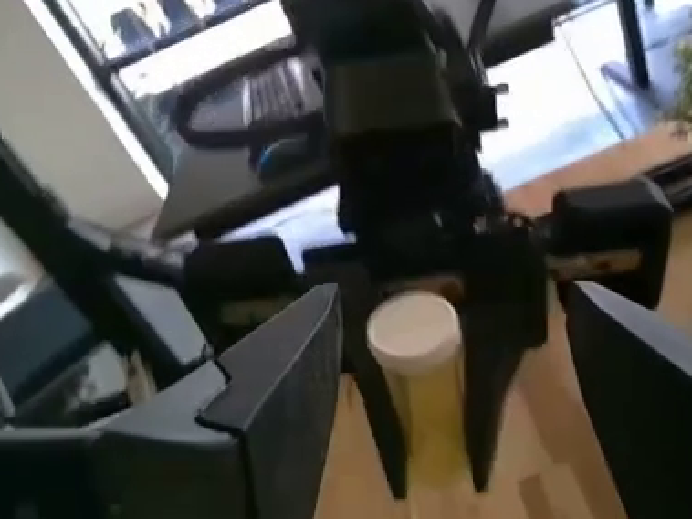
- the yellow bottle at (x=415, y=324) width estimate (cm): 2
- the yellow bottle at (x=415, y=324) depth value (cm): 18
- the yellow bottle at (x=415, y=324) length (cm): 6
